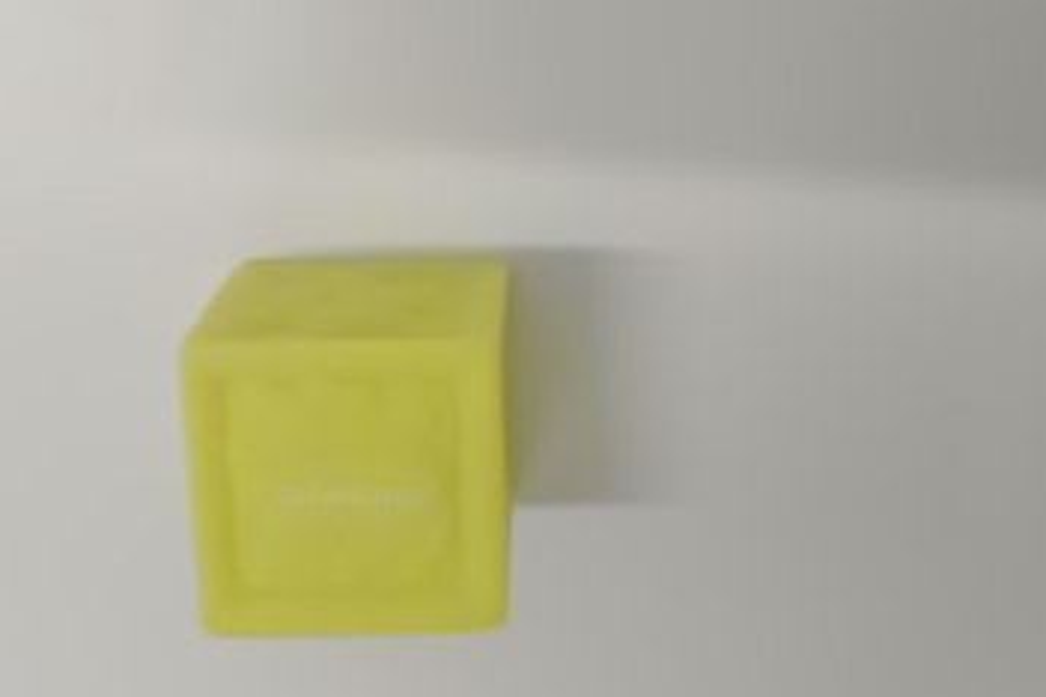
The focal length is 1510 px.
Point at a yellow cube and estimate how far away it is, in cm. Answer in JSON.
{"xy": [353, 451], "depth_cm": 25.2}
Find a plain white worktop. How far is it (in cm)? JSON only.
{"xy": [996, 355], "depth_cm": 30.2}
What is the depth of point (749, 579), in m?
0.315
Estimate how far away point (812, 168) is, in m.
0.293
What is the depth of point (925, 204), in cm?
29.4
